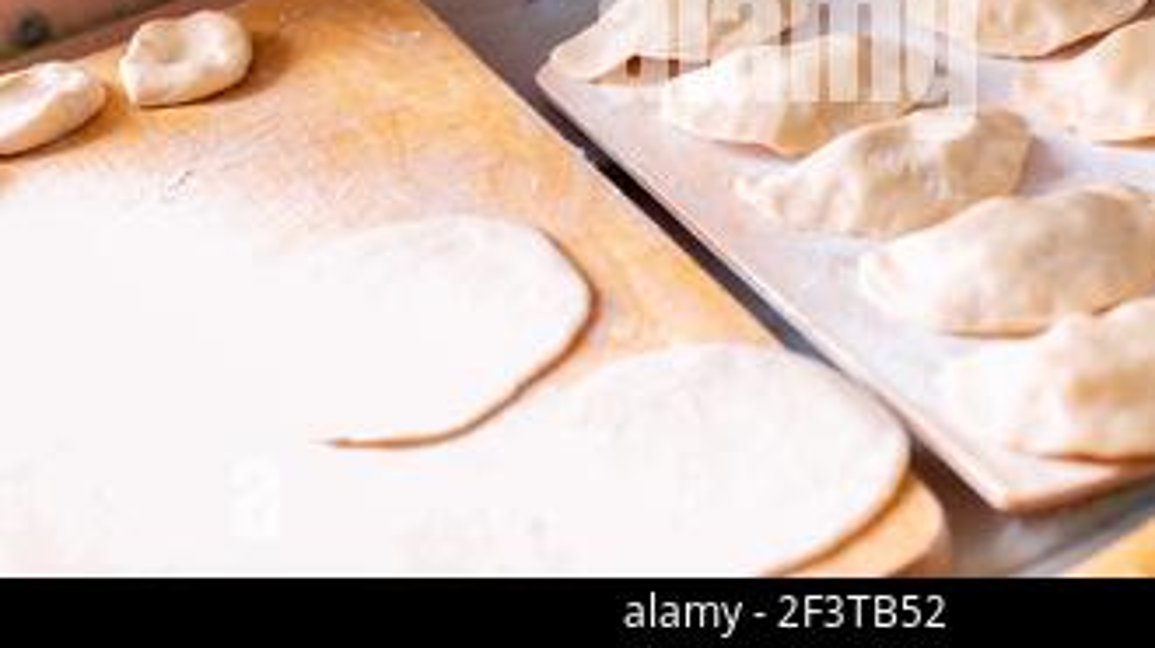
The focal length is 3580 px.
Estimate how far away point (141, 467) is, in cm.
130.4
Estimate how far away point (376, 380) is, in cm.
132.3
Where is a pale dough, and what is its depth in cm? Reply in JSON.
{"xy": [701, 464], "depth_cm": 126.8}
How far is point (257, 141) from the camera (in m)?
1.475
